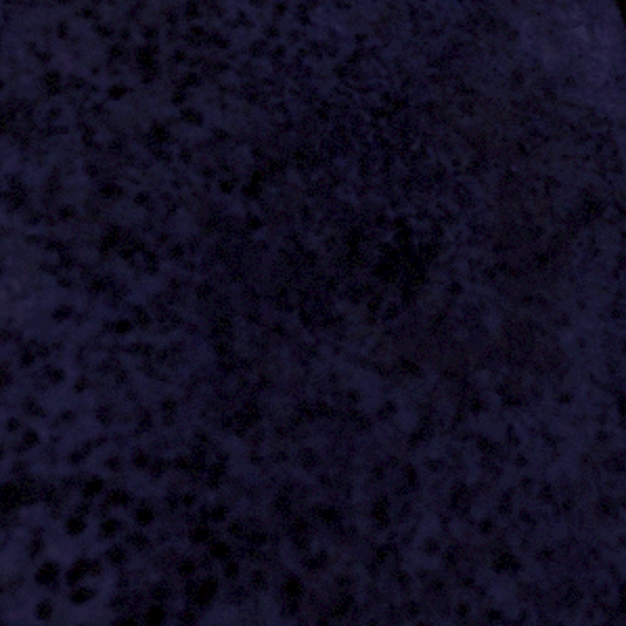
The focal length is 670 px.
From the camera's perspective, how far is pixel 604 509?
0.41 m

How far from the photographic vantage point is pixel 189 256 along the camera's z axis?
1.35 feet

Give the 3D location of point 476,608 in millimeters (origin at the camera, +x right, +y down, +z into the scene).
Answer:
(93, 164, 376)

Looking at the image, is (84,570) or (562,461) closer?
(84,570)

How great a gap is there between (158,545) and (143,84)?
284 mm

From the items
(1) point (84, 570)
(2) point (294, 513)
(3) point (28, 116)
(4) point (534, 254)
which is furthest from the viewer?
(4) point (534, 254)

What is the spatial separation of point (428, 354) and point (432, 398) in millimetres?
28

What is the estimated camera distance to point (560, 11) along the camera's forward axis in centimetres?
58

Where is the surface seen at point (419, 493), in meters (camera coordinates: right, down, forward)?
(0.06, 0.10, 0.39)

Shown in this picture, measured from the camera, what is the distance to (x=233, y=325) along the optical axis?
0.40m

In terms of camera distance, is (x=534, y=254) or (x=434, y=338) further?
(x=534, y=254)

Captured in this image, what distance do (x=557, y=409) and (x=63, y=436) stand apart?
30 cm

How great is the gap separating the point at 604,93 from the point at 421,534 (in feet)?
1.34

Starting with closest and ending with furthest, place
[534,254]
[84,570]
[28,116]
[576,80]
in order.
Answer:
[84,570]
[28,116]
[534,254]
[576,80]

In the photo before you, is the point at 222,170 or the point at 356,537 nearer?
the point at 356,537

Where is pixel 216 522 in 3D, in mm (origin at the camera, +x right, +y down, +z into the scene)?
(-48, 108, 362)

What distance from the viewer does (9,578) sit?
0.33m

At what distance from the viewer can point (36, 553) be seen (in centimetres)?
34

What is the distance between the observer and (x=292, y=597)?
357 millimetres

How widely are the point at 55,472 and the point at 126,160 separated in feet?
0.62

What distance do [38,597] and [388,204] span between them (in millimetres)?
301

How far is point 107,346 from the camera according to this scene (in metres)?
0.38

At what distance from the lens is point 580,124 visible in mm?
532
